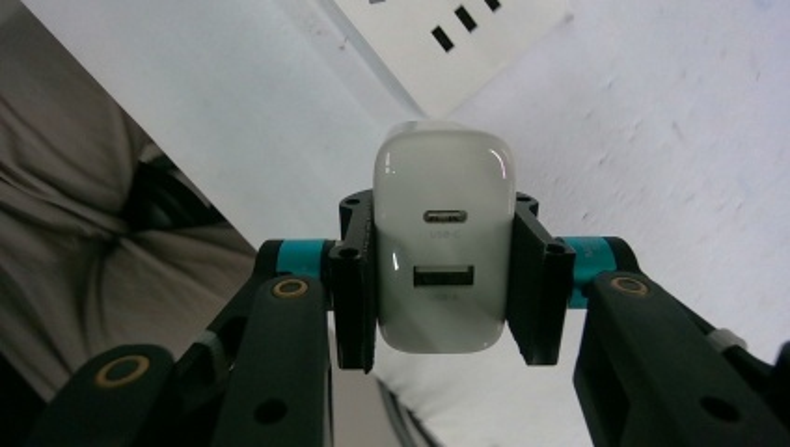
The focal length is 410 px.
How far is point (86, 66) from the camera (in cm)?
23.1
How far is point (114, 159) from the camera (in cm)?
42.7
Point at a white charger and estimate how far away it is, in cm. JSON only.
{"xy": [442, 181], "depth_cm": 9.2}
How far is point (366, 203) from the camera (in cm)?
11.3
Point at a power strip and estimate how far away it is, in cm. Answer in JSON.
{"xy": [446, 41], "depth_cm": 19.4}
